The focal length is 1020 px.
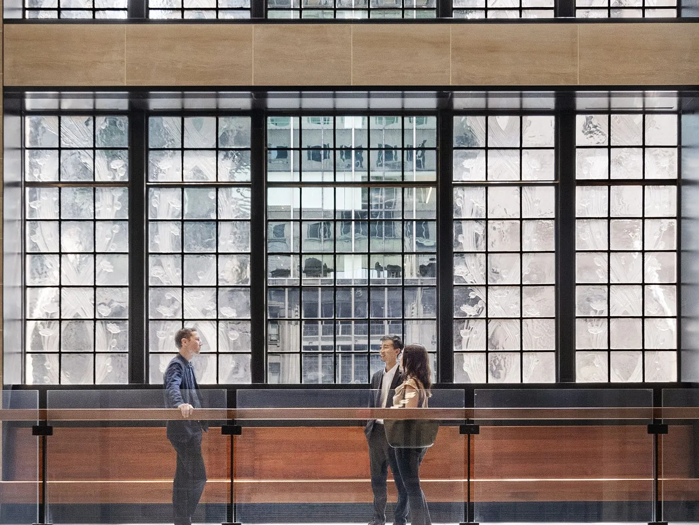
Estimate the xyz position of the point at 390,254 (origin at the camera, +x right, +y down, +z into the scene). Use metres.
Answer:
(0.49, -0.10, 12.11)

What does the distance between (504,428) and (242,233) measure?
4.76 metres

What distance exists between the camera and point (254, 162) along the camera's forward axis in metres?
12.1

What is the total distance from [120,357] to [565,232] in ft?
17.8

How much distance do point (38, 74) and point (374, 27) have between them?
3.85 meters

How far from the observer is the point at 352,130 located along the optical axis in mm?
12289

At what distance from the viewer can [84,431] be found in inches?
334

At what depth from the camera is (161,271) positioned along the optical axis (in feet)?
39.8

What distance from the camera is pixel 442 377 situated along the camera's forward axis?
11.9 m

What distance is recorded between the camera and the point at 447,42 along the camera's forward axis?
38.1ft

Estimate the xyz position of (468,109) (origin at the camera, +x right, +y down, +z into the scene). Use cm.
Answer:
(141, -182, 1218)

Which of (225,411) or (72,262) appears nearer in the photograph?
(225,411)

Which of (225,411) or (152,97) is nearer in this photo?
(225,411)

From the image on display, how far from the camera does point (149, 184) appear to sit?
12180mm

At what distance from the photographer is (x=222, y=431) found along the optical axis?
846 cm

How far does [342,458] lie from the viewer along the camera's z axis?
8.17 meters

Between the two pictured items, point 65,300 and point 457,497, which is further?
point 65,300

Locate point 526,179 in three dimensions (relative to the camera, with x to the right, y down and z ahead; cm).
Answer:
(211, -98, 1218)

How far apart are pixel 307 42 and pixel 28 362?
4942mm

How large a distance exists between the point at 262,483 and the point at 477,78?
545 centimetres

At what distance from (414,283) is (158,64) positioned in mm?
3876
